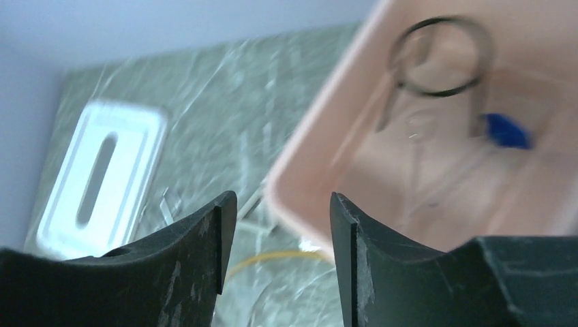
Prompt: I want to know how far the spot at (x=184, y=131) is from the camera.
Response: 0.507 meters

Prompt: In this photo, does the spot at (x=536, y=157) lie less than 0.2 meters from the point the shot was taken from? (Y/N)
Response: N

